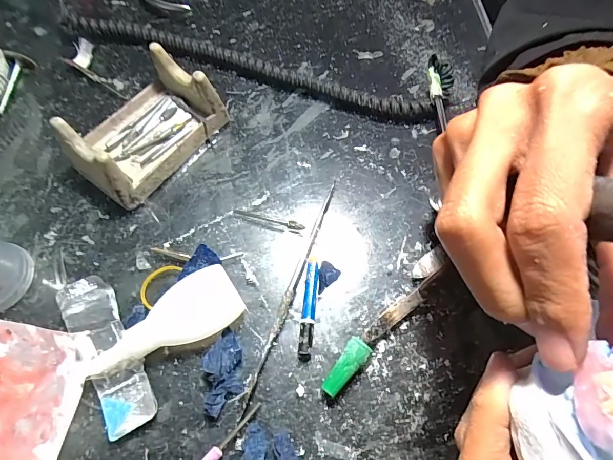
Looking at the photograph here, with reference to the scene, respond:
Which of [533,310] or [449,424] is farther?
[449,424]

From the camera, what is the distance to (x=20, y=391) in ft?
0.684

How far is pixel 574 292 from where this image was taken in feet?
0.329

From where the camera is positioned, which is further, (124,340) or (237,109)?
(237,109)

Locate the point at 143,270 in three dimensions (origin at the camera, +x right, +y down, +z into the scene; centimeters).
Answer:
(-10.1, 2.5, 24.0)

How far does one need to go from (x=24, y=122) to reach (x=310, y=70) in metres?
0.219

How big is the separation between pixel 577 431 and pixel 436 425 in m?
0.117

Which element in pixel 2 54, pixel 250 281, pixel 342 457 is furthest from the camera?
pixel 2 54

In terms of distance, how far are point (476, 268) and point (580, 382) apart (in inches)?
1.54

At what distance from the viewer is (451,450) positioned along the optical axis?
0.200 m

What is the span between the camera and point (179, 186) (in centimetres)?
26.8

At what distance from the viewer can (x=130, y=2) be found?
345 millimetres

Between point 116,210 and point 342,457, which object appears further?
point 116,210

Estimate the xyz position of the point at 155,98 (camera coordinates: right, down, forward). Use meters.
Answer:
(-0.113, -0.098, 0.288)

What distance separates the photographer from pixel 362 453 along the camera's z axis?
0.651 feet

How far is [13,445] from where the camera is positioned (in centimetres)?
19.7

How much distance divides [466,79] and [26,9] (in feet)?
1.273

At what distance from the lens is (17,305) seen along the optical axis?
230mm

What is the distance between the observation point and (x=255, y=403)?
8.17 inches

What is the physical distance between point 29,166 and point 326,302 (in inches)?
9.04

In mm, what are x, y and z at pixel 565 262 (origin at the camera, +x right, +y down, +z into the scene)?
(67, 8, 100)

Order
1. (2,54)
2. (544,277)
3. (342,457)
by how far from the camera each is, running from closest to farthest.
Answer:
(544,277) → (342,457) → (2,54)
